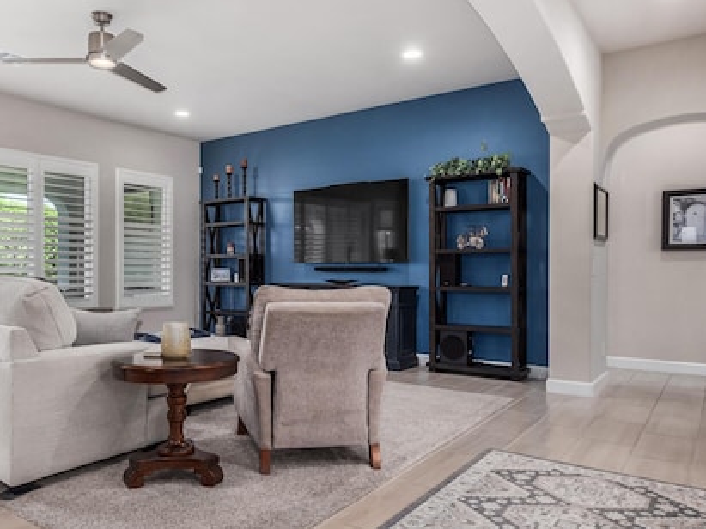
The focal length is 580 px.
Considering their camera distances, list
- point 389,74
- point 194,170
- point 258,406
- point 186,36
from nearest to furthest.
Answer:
1. point 258,406
2. point 186,36
3. point 389,74
4. point 194,170

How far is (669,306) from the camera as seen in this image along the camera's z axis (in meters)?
5.96

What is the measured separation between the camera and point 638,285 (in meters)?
6.11

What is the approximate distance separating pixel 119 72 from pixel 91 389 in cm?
236

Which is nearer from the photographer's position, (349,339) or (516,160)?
(349,339)

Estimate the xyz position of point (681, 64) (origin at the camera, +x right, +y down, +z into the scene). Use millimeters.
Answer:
(2632, -1621, 5061)

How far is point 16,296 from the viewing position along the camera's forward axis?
2654 millimetres

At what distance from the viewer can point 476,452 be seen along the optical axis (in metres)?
3.34

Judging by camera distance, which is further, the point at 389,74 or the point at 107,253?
the point at 107,253

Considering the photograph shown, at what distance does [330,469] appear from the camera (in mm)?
2943

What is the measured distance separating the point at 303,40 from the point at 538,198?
2705 millimetres

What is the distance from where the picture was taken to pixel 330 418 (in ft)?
9.58

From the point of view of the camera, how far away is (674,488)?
290 centimetres

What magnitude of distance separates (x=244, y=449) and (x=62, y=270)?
4.12 meters

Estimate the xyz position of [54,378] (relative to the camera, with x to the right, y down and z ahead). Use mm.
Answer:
(-1397, 535, 2573)

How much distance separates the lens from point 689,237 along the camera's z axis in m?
5.86

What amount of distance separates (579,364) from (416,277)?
2019 mm

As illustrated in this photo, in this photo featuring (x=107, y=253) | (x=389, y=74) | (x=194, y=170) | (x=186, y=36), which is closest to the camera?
(x=186, y=36)

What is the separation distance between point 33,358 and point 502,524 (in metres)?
2.15

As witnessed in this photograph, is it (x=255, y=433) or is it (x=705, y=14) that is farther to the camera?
(x=705, y=14)

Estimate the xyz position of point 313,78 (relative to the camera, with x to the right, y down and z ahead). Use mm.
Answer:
(-396, -1798, 5619)

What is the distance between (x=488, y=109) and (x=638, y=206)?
1.76 m

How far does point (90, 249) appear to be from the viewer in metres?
6.52
